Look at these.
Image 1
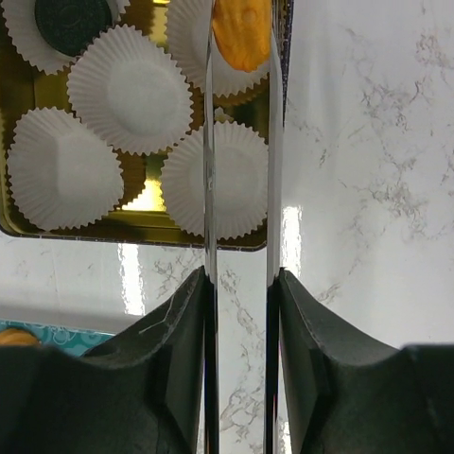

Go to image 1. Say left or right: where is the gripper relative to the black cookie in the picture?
Right.
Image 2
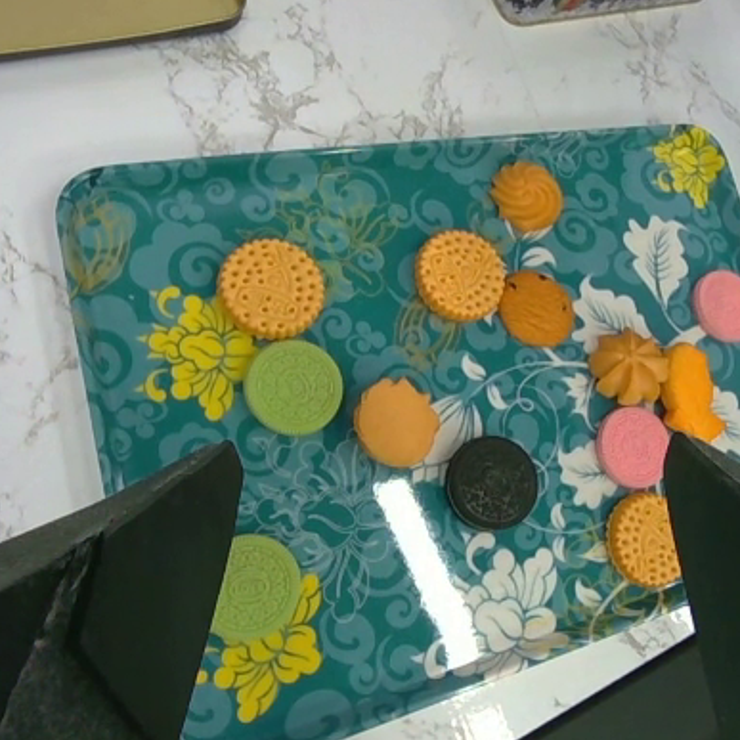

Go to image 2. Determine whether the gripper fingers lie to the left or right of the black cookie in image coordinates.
Left.
